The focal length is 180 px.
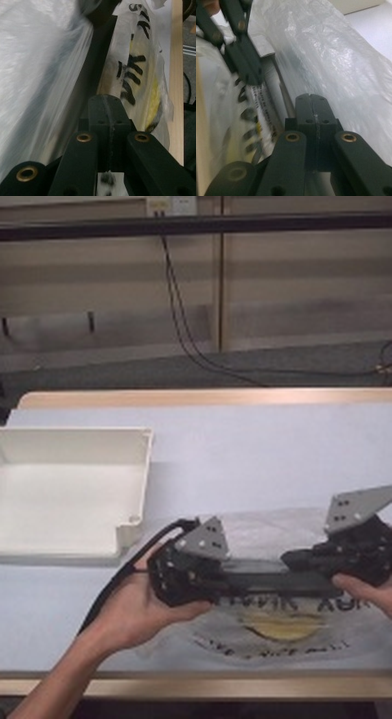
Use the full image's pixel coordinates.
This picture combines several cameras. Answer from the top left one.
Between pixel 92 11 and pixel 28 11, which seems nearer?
pixel 92 11

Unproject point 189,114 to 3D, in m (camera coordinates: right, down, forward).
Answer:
(0.158, 0.029, 0.317)

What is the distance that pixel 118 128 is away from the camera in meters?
0.078

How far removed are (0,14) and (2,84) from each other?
142 millimetres

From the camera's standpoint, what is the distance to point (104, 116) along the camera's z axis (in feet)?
0.280

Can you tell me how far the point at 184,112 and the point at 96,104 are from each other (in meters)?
0.289

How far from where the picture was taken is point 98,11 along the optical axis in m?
0.090

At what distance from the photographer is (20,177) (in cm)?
5.3

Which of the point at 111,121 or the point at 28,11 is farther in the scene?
the point at 28,11

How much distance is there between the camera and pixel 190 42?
1.325 meters

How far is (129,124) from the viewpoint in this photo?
0.080m

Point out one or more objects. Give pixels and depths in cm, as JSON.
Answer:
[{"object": "bag", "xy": [14, 82], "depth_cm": 20.1}]

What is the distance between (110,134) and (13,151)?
11.9 cm

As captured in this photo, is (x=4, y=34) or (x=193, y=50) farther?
(x=193, y=50)

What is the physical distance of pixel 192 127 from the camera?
0.300 metres

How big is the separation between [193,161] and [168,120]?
3.91 inches

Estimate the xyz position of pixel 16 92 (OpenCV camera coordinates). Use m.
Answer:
(-0.091, -0.006, 0.192)

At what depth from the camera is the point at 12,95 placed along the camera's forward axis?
0.190 m
